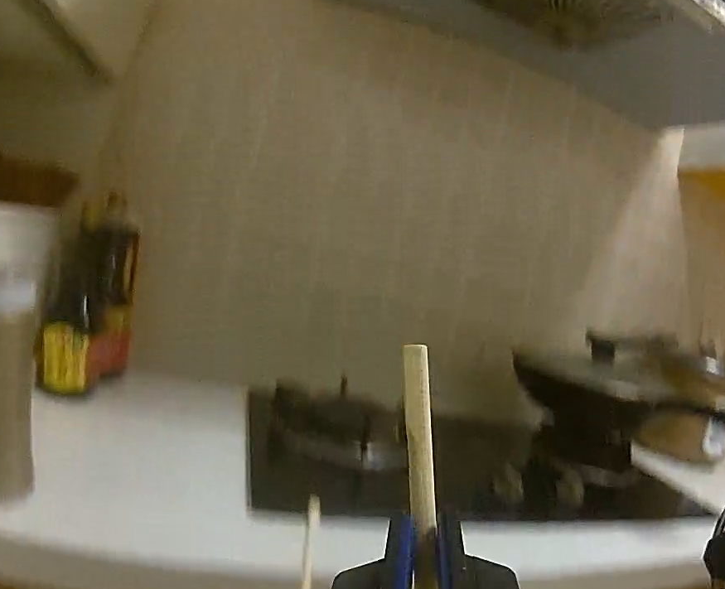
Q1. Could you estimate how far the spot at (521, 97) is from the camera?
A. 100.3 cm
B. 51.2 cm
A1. A

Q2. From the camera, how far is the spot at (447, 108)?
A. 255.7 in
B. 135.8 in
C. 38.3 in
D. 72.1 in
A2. C

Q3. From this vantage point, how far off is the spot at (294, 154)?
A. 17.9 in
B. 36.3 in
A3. B

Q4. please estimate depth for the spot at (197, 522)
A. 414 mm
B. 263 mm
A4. A

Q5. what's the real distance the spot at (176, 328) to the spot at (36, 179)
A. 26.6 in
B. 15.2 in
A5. B

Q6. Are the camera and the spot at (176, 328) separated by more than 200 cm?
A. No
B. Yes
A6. A

